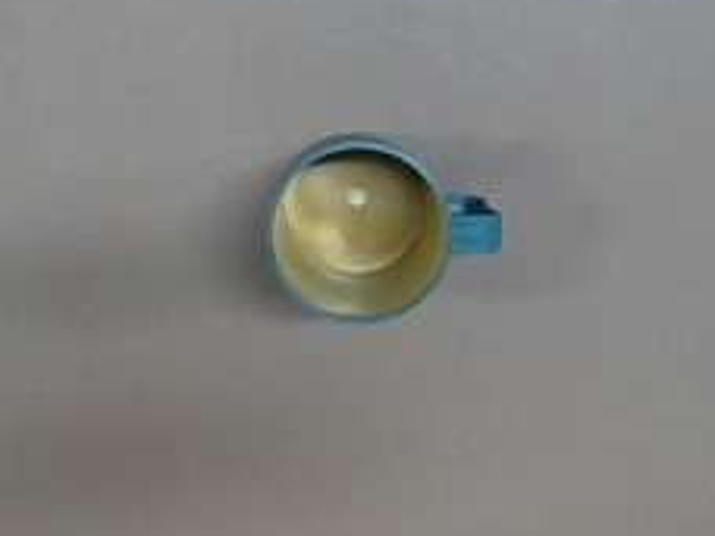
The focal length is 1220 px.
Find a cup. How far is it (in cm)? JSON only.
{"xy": [368, 227], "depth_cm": 62.8}
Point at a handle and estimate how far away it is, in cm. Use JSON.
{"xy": [471, 224], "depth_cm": 60.0}
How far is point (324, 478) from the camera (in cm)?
66.5
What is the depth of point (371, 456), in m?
0.661
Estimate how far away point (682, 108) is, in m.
0.613
